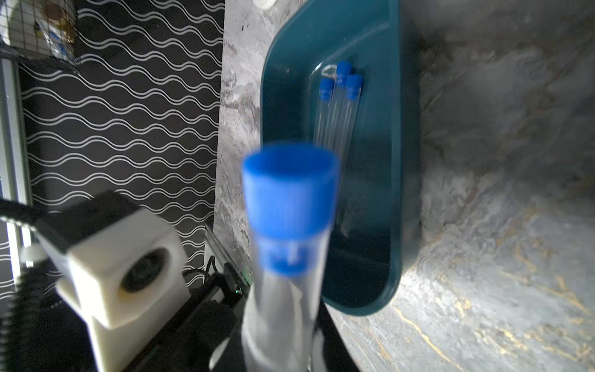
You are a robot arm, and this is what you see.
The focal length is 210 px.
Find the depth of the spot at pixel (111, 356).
Around 97 millimetres.
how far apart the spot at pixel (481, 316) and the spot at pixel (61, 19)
Straight line: 630 millimetres.
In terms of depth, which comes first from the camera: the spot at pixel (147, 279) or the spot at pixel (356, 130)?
The spot at pixel (147, 279) is the nearer one.
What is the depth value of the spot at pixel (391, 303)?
Estimated at 195 millimetres.
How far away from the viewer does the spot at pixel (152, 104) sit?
Estimated at 542 millimetres.
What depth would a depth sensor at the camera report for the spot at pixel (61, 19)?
About 335 millimetres.
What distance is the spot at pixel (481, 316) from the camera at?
144 millimetres.
